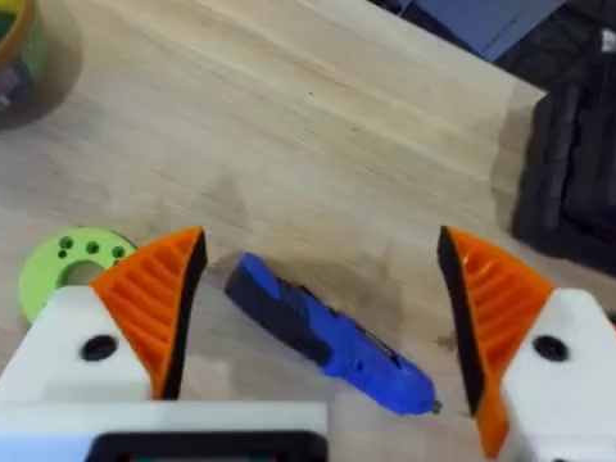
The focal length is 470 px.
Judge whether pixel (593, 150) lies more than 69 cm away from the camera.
No
